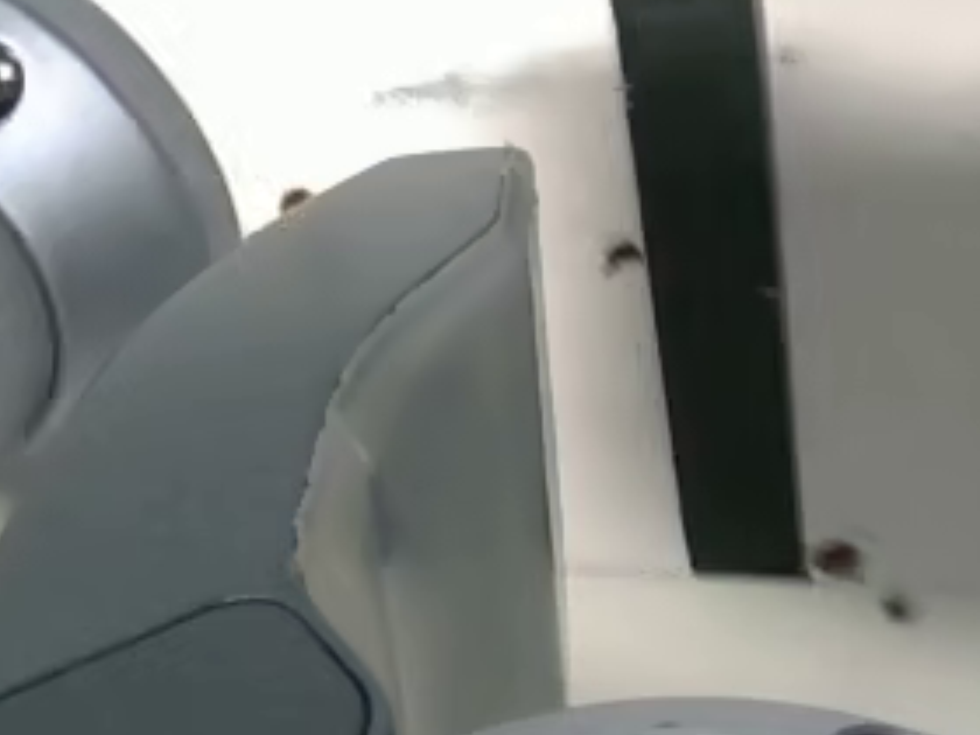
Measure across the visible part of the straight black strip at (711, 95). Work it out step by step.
Actual size ≈ 1.9 cm
Endpoints: (629, 102), (765, 91)
Size in pixels = sqrt((765 - 629)^2 + (102 - 91)^2) = 136 px
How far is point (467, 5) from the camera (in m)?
0.19
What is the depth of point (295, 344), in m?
0.09
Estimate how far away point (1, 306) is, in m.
0.19
